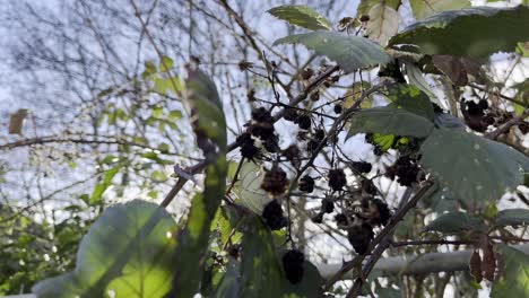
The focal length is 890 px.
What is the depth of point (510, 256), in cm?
57.7
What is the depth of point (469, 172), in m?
0.44
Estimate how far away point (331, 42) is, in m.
0.46
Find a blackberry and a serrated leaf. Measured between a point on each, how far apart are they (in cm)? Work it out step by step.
Blackberry: at (294, 265), depth: about 43.8 cm
Serrated leaf: at (341, 49), depth: about 45.5 cm
Offset across the image: about 11.2 cm
Depth offset = 45.5 - 43.8 = 1.7 cm
Distance = sqrt(offset across the image^2 + depth offset^2) = sqrt(11.2^2 + 1.7^2) = 11.3 cm
